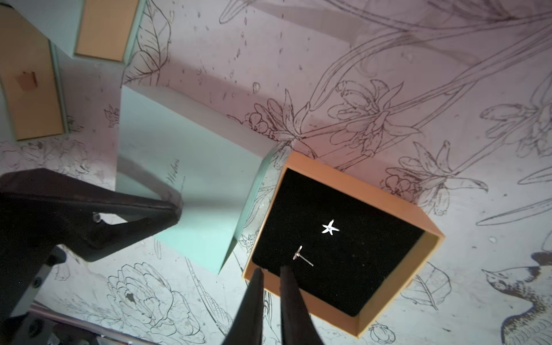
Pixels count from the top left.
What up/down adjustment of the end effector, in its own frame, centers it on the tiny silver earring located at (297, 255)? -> Down: 25 millimetres
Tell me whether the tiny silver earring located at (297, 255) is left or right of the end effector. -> right
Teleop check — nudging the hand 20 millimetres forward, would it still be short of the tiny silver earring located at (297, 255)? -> Yep
